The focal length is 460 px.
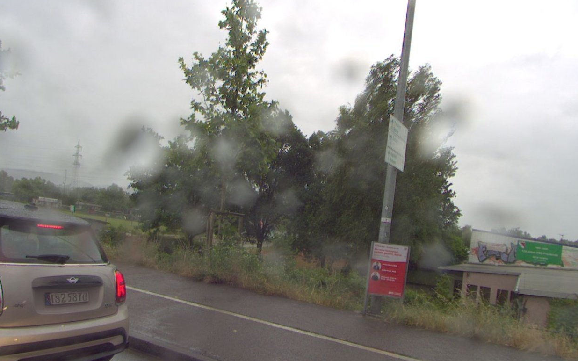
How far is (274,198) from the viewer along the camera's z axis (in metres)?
41.0

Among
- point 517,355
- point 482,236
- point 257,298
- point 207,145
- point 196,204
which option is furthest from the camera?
point 482,236

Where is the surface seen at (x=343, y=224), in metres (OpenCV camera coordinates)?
(3.87, 3.08, 33.84)

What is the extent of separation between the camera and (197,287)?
8.61 m

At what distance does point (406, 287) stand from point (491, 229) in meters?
61.1

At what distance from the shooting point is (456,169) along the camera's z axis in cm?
5390

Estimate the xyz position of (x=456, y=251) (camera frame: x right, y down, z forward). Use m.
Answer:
(18.97, 7.88, 54.11)

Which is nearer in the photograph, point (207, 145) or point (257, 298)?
point (257, 298)

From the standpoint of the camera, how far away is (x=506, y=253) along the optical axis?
51.9 m

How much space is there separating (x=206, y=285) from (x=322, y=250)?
2983 centimetres

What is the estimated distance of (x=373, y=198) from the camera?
33837mm

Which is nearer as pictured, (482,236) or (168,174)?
(168,174)

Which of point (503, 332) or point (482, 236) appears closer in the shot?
point (503, 332)

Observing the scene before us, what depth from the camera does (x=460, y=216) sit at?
53.9m

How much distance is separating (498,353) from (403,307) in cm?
169

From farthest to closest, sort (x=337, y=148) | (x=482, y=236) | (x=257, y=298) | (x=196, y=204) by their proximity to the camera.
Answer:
(x=482, y=236) → (x=196, y=204) → (x=337, y=148) → (x=257, y=298)

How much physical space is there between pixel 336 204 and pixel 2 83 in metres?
26.9

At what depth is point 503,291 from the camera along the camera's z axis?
3529 centimetres

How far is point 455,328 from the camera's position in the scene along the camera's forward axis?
297 inches

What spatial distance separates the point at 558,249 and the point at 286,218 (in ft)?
92.6

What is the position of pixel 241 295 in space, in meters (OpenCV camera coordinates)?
(-0.89, 2.06, 8.39)

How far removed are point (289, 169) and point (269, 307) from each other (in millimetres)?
33322

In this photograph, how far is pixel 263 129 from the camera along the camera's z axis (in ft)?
35.7
